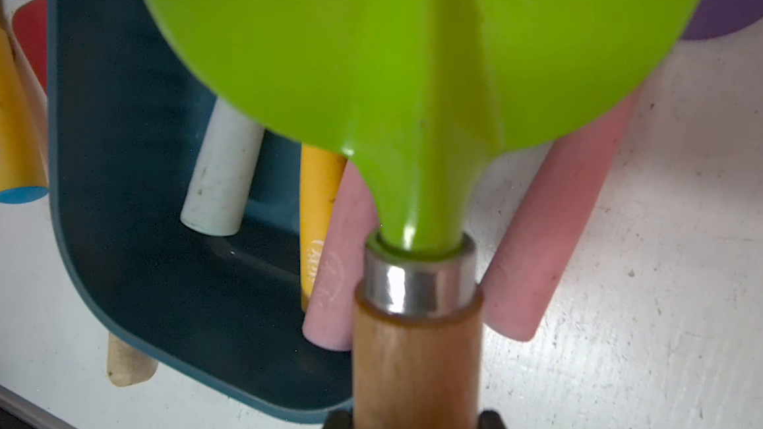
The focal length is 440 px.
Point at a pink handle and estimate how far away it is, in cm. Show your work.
Location: (546, 228)
Opposite edges: (527, 191), (587, 219)
Size in the image = sqrt((587 - 527)^2 + (219 - 191)^2) = 66 px
Real size ≈ 2.3 cm
Depth = focal length * real size / size in the image = 440 * 2.3 / 66 = 15.3 cm
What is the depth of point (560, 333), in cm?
19.1
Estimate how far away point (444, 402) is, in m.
0.071
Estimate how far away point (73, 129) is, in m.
0.186
